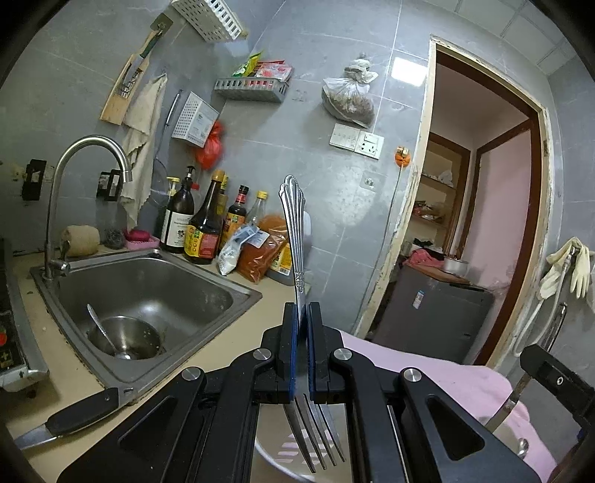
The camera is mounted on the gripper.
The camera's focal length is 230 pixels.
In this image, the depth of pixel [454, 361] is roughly 1.032 metres.
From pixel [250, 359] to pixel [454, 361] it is 1.499 metres.
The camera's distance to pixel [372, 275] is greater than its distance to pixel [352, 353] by 0.645 metres.
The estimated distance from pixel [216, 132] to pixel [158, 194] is 0.294 metres.
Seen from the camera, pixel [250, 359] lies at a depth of 0.076 metres.
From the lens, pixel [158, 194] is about 0.603 metres away.
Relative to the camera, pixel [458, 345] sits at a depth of 1.024 metres.
